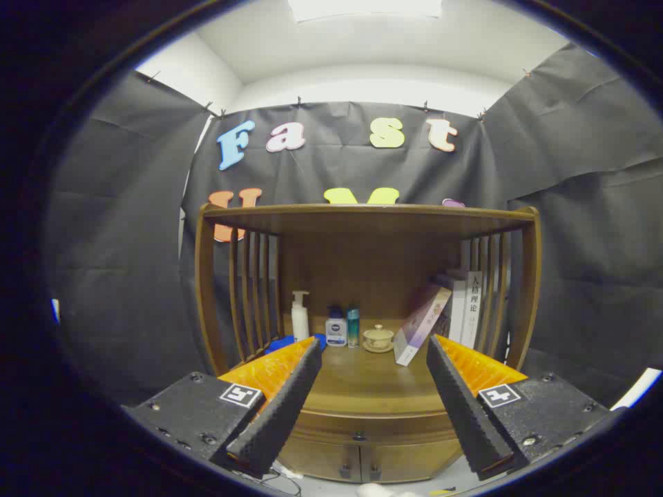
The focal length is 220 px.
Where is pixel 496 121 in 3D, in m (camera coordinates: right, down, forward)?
(0.871, -0.863, 0.784)

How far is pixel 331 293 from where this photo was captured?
0.641m

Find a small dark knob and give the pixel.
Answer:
[359, 436]

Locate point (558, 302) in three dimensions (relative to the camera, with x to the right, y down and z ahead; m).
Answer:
(0.844, 0.244, 0.478)

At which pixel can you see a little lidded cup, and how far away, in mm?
[378, 339], 526 mm

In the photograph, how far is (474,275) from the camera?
0.410 metres

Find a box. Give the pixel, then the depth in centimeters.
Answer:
(420, 324), 43.7 centimeters

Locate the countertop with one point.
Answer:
(367,386)

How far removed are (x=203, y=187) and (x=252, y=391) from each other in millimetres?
1329

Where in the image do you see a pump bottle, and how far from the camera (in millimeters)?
(301, 315), 577 millimeters

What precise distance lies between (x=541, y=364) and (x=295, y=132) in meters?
1.804

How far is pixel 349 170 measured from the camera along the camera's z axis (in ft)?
3.360

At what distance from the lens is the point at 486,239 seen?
420 millimetres

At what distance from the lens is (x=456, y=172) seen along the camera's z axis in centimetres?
95.1

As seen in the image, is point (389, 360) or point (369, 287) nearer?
point (389, 360)

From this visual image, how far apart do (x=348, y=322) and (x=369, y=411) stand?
32.4 cm

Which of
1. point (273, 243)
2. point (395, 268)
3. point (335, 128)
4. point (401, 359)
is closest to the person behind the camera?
point (401, 359)

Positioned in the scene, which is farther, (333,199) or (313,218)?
(333,199)

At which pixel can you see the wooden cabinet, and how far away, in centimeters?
(367, 290), 62.0 centimeters

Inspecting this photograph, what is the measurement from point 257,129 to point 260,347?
4.183 feet

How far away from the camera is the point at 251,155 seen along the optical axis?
42.70 inches

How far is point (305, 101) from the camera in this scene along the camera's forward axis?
3.622ft

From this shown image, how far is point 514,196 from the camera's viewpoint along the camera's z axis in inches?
30.15
